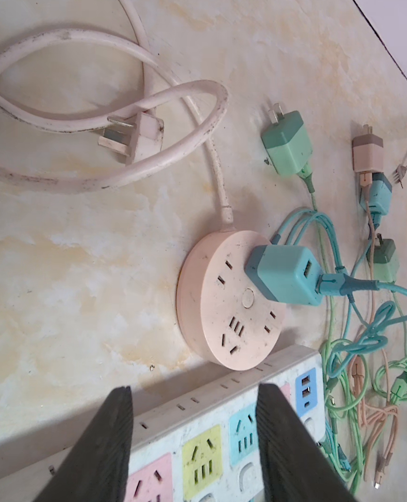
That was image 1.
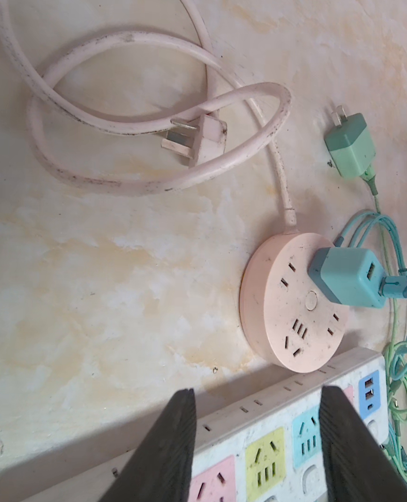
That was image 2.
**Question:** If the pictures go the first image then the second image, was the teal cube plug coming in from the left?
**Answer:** Yes

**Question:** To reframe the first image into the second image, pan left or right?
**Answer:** Left

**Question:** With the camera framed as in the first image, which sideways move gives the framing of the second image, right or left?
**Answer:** Left

